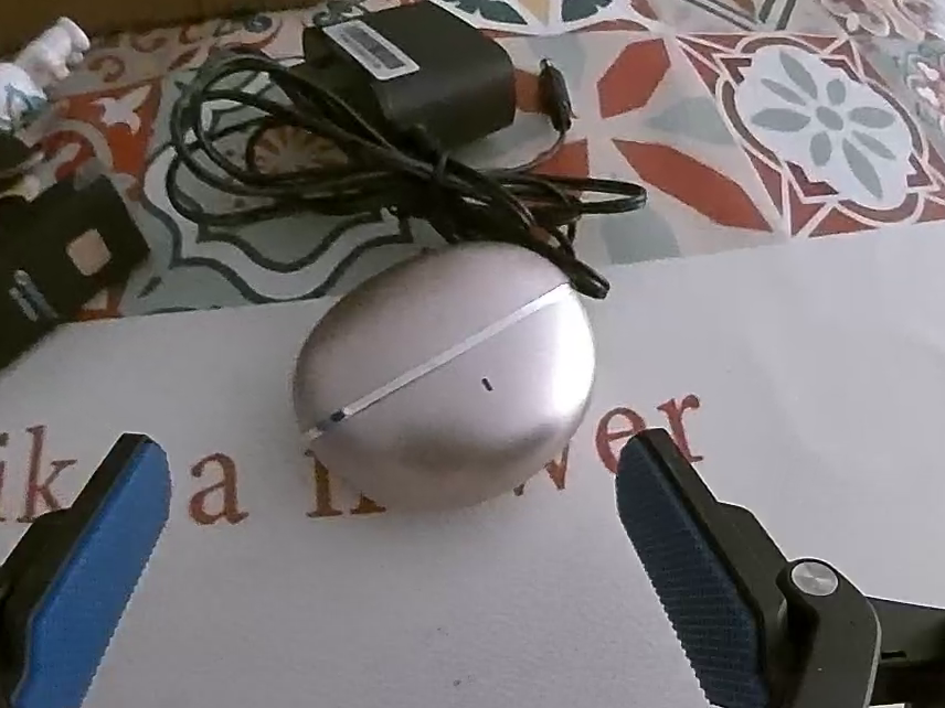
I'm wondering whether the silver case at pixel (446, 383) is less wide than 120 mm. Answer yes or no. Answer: yes
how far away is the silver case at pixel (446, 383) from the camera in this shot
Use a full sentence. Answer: The camera sees the silver case at pixel (446, 383) at a depth of 12.1 cm.
